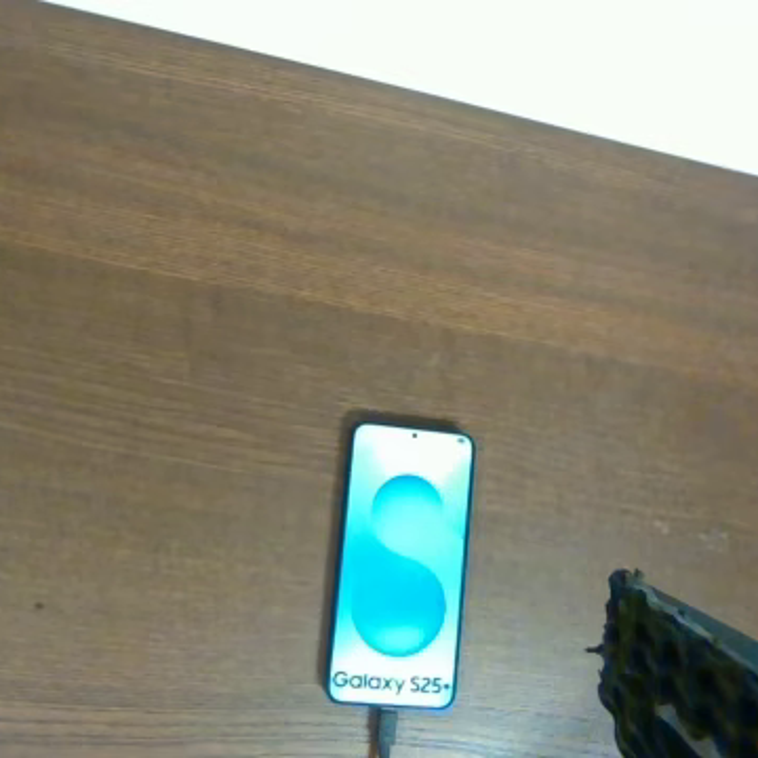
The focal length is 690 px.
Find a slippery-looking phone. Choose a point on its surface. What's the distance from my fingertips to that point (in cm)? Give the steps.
Where the fingertips would meet: at (280, 622), depth ≈ 9.5 cm
Slippery-looking phone: at (407, 487), depth ≈ 40.1 cm
Forward = object depth - fingertip depth = 40.1 - 9.5 = 30.6 cm
Right of the fingertips ≈ 7.1 cm
Down from the fingertips ≈ 2.9 cm
Straight-line distance = √(forward² + right² + down²) = √(30.6² + 7.1² + 2.9²) = 31.5 cm
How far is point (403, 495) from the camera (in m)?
0.400
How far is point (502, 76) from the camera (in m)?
0.415
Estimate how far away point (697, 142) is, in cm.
45.3
